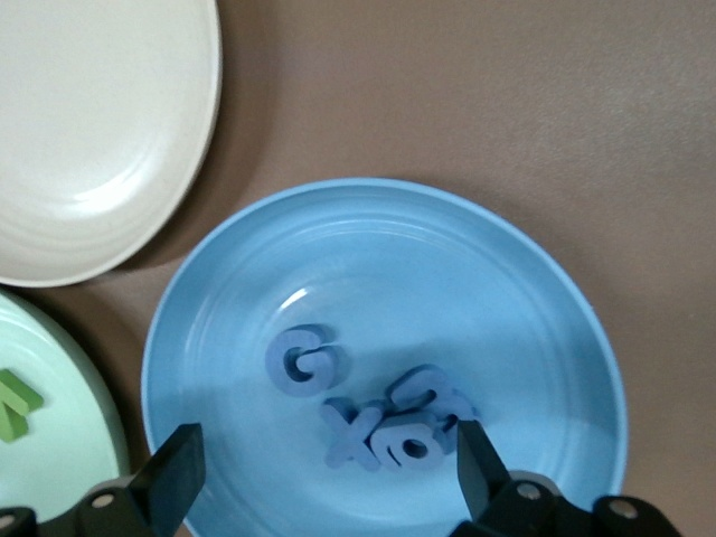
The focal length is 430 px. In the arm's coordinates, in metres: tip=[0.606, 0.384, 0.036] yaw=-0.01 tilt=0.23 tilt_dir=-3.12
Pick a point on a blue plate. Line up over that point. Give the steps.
Blue plate: at (414, 276)
Going straight down, the gripper lands at: (350, 397)
Error right in the image ≈ 0.027 m
Error up in the image ≈ 0.054 m
Image right, in the arm's axes = (cos(yaw), sin(yaw)) = (cos(-0.01), sin(-0.01)) = (1.000, -0.010)
Image up, in the arm's axes = (-sin(yaw), cos(yaw)) = (0.010, 1.000)
Move = error right × image right + error up × image up = 0.027 × (1.000, -0.010) + 0.054 × (0.010, 1.000) = (0.028, 0.054) m
Goal = tip + move = (0.606, 0.384) + (0.028, 0.054) = (0.634, 0.438) m
Length of the move = √(0.028² + 0.054²) = 0.061 m
Lined up before moving (within 0.02 m)? 0.061 ≥ 0.02, so no
